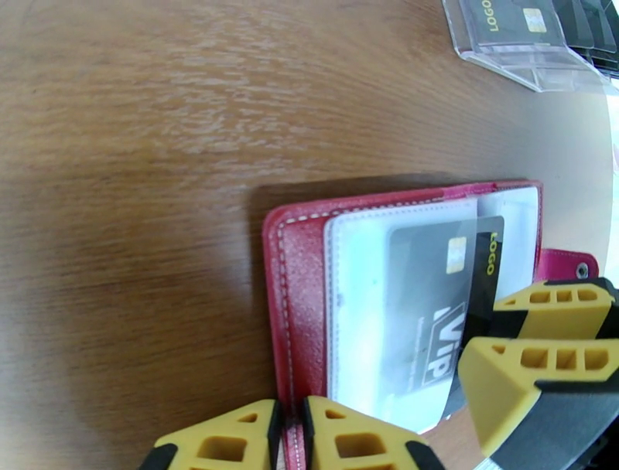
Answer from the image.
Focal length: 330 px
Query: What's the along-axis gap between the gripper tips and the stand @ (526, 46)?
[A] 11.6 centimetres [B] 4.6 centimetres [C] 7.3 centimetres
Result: [B] 4.6 centimetres
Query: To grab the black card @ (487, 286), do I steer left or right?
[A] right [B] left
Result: [A] right
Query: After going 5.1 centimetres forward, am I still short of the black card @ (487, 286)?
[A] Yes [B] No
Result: [B] No
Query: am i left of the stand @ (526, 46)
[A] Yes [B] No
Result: [A] Yes
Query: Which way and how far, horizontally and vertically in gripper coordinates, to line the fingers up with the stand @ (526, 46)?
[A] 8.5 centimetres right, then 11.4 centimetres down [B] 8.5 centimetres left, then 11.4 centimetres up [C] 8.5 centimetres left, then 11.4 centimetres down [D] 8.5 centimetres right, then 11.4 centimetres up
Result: [D] 8.5 centimetres right, then 11.4 centimetres up
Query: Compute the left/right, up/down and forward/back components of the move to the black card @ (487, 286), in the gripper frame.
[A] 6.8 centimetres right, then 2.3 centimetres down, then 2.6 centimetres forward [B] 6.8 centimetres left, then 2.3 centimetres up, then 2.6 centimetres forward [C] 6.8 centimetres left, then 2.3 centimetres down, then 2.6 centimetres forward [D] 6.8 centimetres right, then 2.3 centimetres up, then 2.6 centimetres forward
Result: [D] 6.8 centimetres right, then 2.3 centimetres up, then 2.6 centimetres forward
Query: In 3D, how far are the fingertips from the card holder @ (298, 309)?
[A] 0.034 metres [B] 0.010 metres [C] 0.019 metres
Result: [A] 0.034 metres
